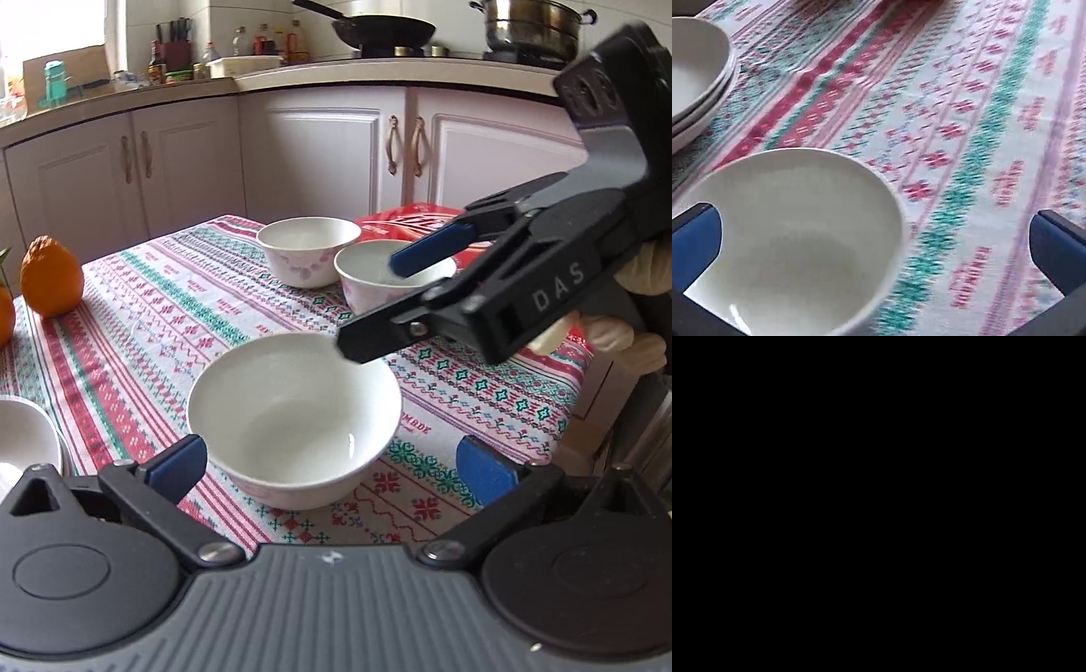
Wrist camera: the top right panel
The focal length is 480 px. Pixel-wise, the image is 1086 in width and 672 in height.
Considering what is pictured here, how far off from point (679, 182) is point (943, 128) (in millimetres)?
185

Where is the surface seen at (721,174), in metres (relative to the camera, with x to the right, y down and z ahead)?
(-0.079, 0.005, 0.232)

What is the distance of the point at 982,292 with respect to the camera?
0.235m

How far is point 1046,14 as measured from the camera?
0.435 m

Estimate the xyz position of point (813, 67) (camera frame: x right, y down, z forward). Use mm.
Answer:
(-56, -85, 399)

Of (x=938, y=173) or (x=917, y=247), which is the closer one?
(x=917, y=247)

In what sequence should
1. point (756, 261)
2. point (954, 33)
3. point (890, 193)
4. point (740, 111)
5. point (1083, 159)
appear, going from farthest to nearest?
point (954, 33) > point (740, 111) > point (1083, 159) > point (756, 261) > point (890, 193)

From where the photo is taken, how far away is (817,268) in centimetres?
24.1

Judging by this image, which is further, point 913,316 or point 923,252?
point 923,252

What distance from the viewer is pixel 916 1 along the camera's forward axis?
472 millimetres

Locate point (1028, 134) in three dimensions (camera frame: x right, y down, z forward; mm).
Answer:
(102, -21, 316)

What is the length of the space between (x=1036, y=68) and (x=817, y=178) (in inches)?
8.78

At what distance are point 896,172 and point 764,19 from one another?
0.269m

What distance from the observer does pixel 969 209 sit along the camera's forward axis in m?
0.276

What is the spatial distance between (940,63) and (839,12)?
0.141m

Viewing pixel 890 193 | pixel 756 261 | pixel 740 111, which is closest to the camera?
pixel 890 193

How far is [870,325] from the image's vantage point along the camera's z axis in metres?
0.227

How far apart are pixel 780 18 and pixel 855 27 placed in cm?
8.7

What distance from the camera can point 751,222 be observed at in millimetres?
244

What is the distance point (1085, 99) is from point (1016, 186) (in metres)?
0.107

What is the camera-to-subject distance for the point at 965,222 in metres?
0.269

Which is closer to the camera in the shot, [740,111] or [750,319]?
[750,319]

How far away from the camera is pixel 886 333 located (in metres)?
0.224
